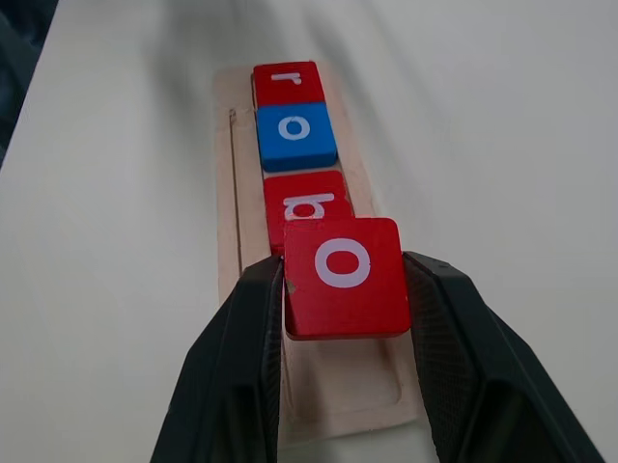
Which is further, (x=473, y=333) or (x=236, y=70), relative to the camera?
(x=236, y=70)

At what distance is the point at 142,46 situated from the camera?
20.8 cm

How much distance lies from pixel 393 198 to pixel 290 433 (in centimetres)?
9.2

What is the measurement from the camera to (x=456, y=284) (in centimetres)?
7.8

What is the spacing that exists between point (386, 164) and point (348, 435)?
0.104 metres

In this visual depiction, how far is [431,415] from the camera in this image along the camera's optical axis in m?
0.082

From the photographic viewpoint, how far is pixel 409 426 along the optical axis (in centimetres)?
10.6

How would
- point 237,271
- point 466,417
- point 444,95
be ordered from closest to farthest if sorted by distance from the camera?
point 466,417 < point 237,271 < point 444,95

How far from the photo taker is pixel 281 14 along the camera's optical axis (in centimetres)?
22.1

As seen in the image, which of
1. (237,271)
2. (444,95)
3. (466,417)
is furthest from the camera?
(444,95)

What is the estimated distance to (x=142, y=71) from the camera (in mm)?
195

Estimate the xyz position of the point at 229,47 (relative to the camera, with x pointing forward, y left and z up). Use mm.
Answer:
(203, 40, 99)

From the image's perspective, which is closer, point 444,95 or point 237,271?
point 237,271

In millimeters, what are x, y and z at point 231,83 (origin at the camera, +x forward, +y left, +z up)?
(183, 35, 71)

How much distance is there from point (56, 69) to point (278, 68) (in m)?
0.122

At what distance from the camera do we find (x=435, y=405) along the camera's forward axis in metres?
0.078

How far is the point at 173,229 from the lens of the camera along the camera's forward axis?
0.145 meters

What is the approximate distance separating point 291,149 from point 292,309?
0.070 metres

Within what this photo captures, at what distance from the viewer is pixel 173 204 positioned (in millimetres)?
151

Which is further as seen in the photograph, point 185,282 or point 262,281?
point 185,282

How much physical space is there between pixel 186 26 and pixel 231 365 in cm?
21.2

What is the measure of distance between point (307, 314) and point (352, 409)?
1.47 inches

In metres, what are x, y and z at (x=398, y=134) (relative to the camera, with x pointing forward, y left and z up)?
(0.170, -0.042, 0.043)
